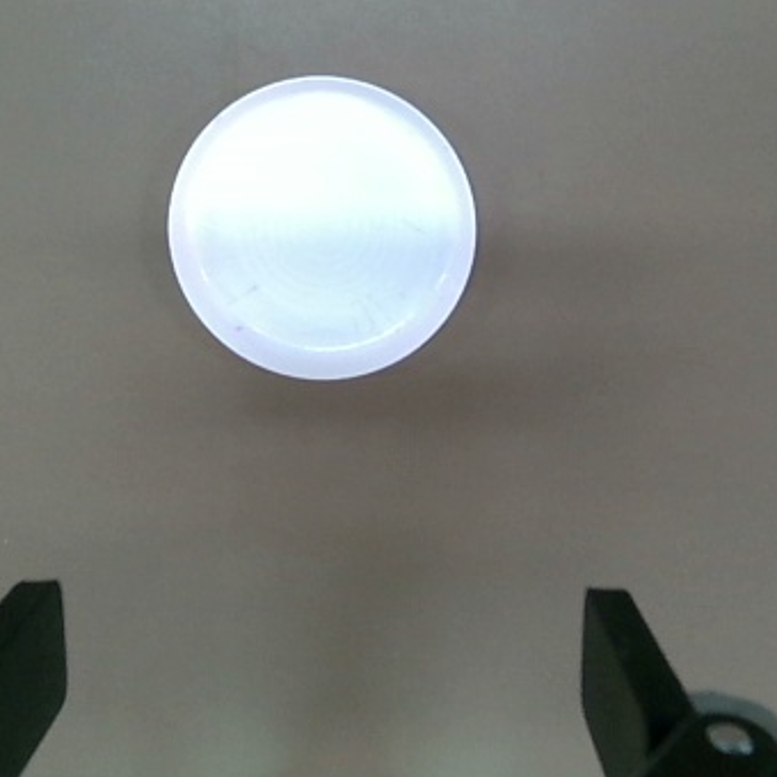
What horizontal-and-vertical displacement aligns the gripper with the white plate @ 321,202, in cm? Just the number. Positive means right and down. [-2.8, -6.7]
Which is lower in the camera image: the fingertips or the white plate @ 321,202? the fingertips
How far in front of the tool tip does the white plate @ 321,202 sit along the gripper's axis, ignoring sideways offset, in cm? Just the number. 38.9
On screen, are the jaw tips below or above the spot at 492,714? above
